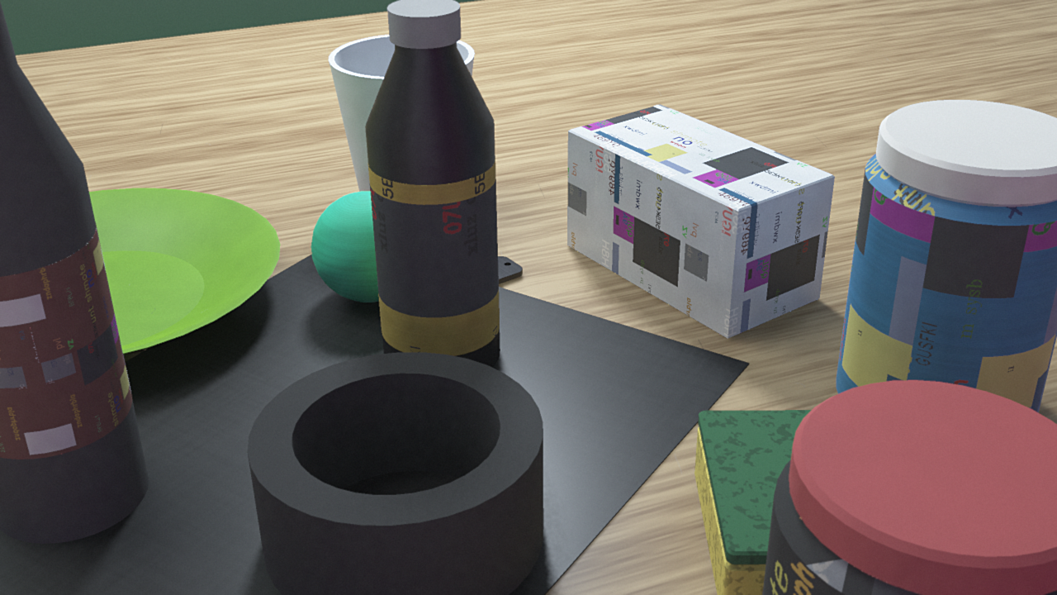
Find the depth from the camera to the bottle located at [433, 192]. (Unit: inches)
19.7

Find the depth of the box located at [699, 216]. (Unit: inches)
22.5

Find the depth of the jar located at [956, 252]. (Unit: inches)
17.7

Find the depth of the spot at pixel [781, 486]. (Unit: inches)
13.5

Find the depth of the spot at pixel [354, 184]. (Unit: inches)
29.6

